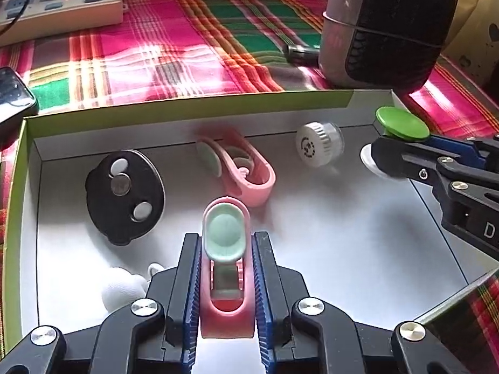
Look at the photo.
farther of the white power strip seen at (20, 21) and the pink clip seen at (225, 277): the white power strip
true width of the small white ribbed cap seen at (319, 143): 2.9 centimeters
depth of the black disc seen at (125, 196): 15.0 centimeters
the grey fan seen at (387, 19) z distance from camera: 21.7 centimeters
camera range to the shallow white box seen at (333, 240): 17.1 centimeters
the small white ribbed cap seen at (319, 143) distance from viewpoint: 18.5 centimeters
